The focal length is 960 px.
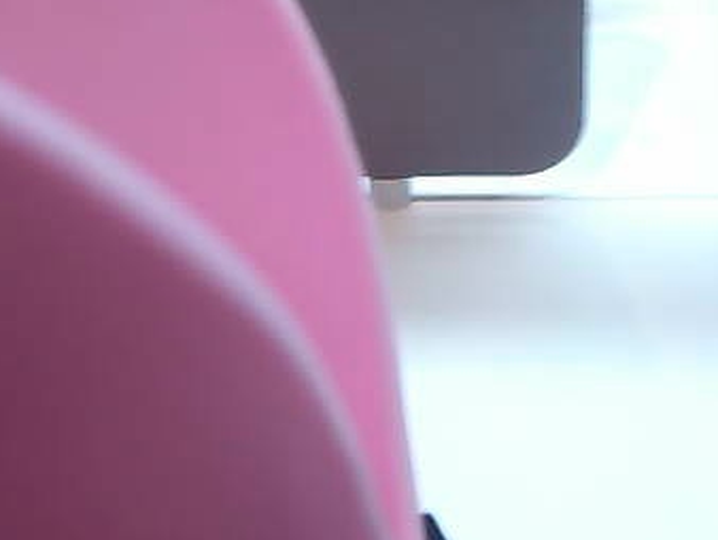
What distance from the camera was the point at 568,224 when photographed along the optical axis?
19.57 inches

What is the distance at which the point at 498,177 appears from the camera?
53.7 centimetres

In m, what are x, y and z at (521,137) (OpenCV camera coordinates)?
(0.080, -0.065, 0.471)

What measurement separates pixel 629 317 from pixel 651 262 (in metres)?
0.042

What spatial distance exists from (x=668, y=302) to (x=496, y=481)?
127 millimetres

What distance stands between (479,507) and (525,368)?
74 mm

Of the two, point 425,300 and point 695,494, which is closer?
point 695,494

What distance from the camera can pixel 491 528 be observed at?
363mm

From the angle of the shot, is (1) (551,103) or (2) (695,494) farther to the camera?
(1) (551,103)

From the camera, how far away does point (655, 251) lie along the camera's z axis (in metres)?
0.472

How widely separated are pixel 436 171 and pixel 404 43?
0.256ft

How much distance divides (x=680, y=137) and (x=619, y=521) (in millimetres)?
268

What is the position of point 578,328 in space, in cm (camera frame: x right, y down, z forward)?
(9.9, 2.6, 43.7)

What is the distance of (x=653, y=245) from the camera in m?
0.476

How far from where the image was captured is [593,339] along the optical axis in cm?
43.1

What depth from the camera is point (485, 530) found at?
362 millimetres

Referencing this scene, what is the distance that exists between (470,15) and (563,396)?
0.172 m

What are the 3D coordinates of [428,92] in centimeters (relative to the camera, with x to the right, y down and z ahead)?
(3.3, -8.5, 45.9)

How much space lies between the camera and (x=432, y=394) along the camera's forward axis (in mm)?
419

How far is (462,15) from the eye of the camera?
0.429 meters
